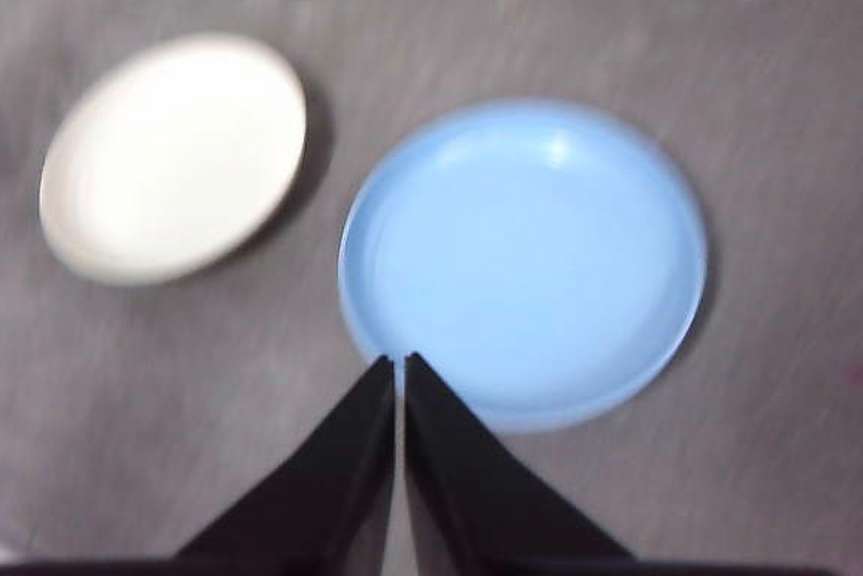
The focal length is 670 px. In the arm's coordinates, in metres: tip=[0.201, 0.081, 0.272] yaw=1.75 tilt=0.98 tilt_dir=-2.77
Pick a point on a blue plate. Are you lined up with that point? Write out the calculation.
Blue plate: pixel (522, 259)
Spot straight below the gripper: (539, 554)
Offset right in the image ≈ 0.008 m, after correcting for the viewing angle (in raw pixels, the point is left of the landing spot)
Offset up in the image ≈ 0.153 m
Image right, in the arm's axes = (cos(yaw), sin(yaw)) = (cos(1.75), sin(1.75)) = (-0.178, 0.984)
Image up, in the arm's axes = (-sin(yaw), cos(yaw)) = (-0.984, -0.178)
Move = offset right * image right + offset up * image up = 0.008 * (-0.178, 0.984) + 0.153 * (-0.984, -0.178) = (-0.152, -0.019) m
Goal = tip + move = (0.201, 0.081) + (-0.152, -0.019) = (0.049, 0.062) m
Distance to move = sqrt((-0.152)^2 + (-0.019)^2) = 0.153 m
Lined up (within 0.02 m)? 0.153 >= 0.02, so no
